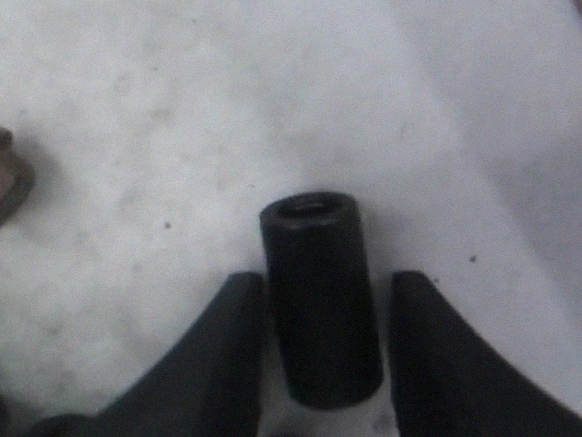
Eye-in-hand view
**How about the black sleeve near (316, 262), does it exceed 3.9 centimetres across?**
no

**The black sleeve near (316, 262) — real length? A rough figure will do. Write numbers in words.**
four centimetres

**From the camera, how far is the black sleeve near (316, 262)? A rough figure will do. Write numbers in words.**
eleven centimetres

